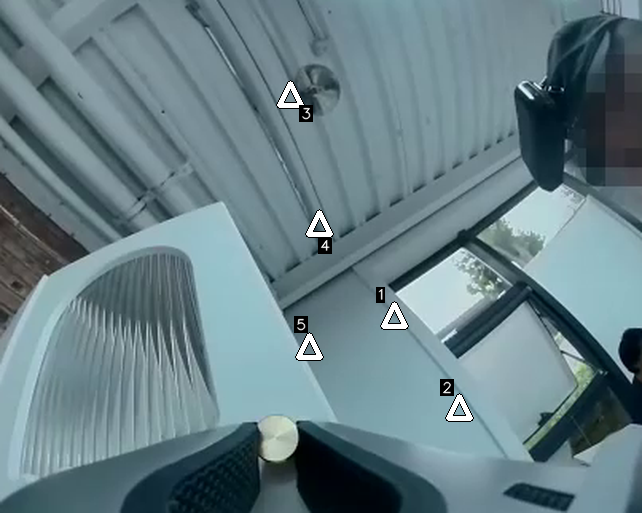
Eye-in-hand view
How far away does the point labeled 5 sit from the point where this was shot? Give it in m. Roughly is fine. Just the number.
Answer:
1.4
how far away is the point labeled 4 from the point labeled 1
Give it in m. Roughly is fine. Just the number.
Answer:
0.8
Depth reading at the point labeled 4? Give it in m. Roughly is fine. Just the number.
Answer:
1.7
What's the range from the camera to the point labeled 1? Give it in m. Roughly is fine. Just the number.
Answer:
1.4
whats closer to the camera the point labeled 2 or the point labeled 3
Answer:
point labeled 2
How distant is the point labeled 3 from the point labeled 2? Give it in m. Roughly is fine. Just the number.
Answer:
1.7
